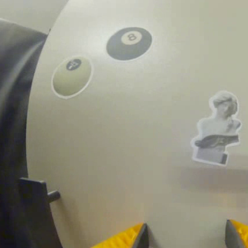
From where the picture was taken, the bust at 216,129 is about 126 mm away.
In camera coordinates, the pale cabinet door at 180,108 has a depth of 136 mm.
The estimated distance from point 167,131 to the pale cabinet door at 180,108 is 22 mm.
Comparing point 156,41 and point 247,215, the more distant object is point 156,41.
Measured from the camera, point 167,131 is 136 mm away.
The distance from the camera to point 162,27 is 154 mm.
